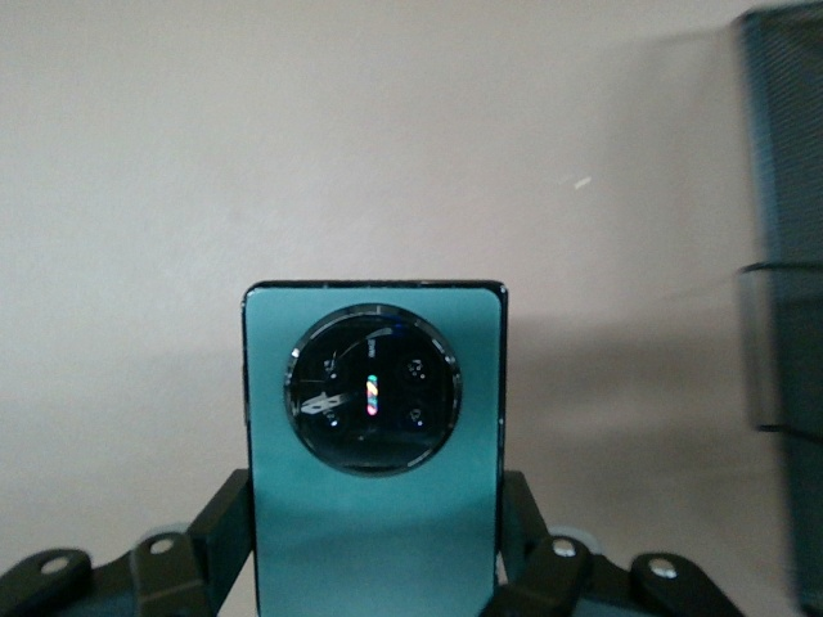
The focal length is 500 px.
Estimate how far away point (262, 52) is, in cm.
26.8
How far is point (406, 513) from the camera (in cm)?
13.7
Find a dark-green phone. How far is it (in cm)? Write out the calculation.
Position in the image: (376, 450)
Opposite edges: (250, 448), (502, 448)
Size in the image = 502 - 250 = 252 px
True size ≈ 6.9 cm
Distance from the camera = focal length · true size / size in the image = 500 · 6.9 / 252 = 13.7 cm
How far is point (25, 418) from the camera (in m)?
0.277
